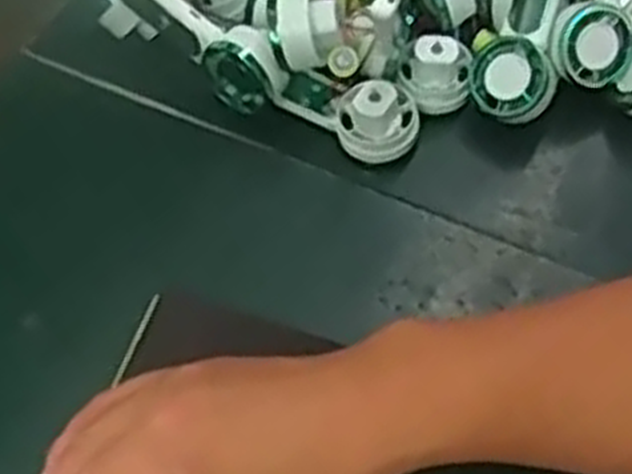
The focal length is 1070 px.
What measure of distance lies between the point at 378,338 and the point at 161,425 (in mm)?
88

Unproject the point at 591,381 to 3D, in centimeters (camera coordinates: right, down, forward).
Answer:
(10.3, 5.4, 39.1)

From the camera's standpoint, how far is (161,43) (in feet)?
1.81

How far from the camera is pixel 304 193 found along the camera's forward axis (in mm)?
518

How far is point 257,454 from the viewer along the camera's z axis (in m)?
0.38

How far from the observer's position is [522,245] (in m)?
0.50

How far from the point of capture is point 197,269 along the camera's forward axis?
50.1cm

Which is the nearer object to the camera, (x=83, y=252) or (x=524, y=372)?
(x=524, y=372)

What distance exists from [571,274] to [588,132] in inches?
3.22

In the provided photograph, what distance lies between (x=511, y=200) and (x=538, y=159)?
0.03m

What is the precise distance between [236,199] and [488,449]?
184 millimetres

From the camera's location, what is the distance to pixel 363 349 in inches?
15.93

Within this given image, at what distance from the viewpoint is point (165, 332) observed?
1.570ft

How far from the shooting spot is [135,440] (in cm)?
38.5

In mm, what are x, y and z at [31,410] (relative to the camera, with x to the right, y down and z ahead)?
(-127, 78, 485)

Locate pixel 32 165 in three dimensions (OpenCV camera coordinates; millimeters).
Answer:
(-134, -33, 522)

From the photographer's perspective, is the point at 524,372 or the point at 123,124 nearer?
the point at 524,372

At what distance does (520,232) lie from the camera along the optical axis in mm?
507

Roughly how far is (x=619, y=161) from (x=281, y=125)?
0.554 feet

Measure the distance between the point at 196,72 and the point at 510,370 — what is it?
24.3 cm
